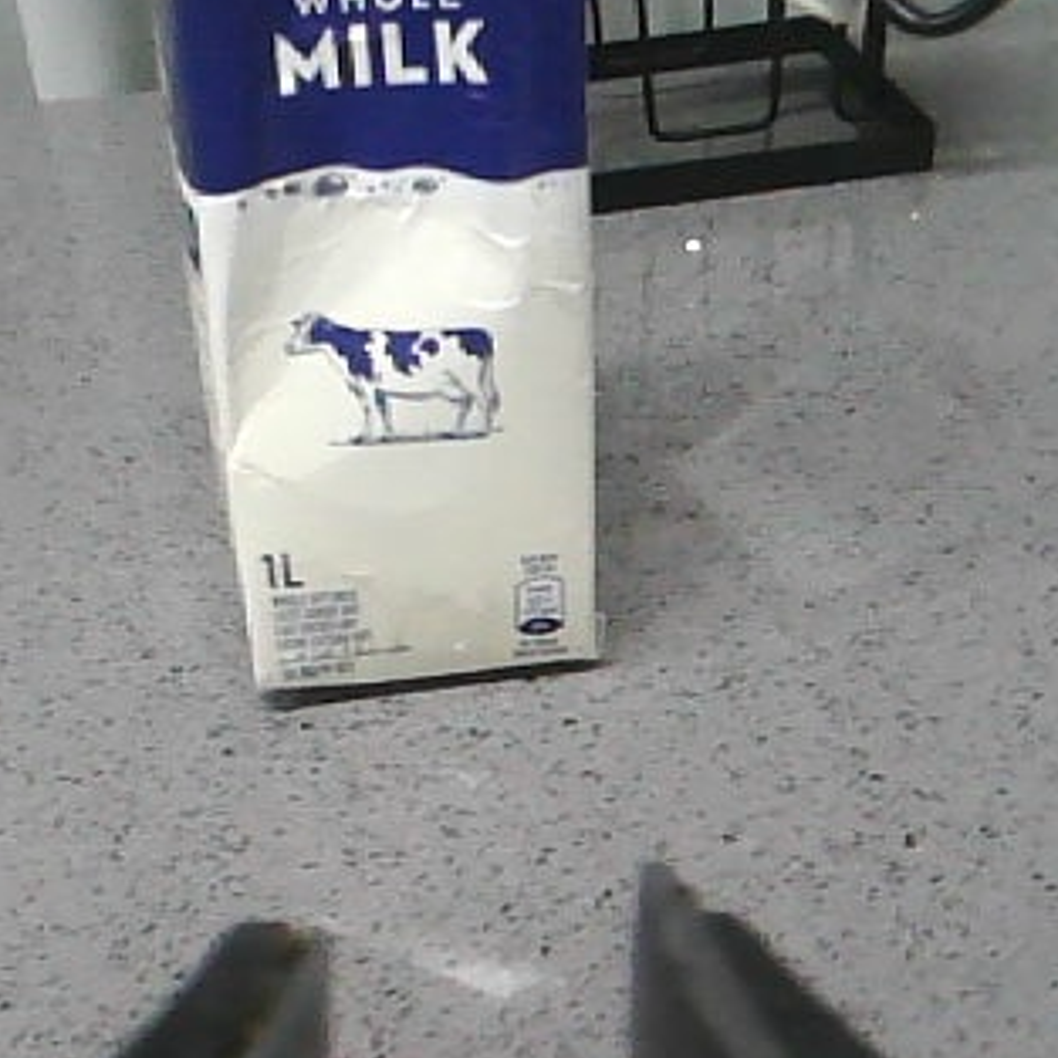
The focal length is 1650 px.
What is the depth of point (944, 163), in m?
0.558
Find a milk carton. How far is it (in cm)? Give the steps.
Pixel: (366, 59)
Opposite edges: (192, 298), (584, 292)
Apparent size = sqrt((584 - 192)**2 + (298 - 292)**2) = 392 px
Real size ~ 7.1 cm
Depth = focal length * real size / apparent size = 1650 * 7.1 / 392 = 29.9 cm
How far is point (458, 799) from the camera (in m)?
0.324
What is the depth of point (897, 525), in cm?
39.0
